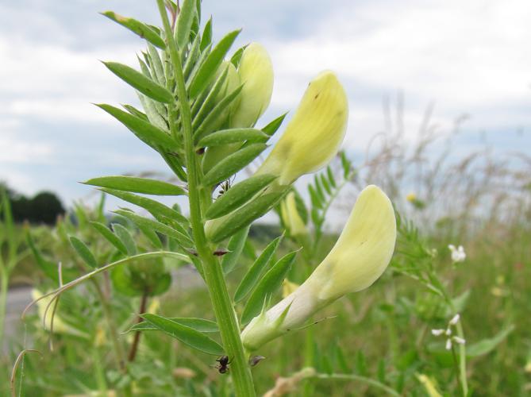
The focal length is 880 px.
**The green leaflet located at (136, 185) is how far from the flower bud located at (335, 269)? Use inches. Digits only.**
1.3

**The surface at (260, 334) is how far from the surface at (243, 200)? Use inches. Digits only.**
0.8

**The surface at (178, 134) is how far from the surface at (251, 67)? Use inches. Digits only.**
0.6

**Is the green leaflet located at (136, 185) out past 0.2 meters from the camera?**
No.

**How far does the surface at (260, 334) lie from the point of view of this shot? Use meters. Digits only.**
0.125

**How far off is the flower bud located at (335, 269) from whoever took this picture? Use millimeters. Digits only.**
129

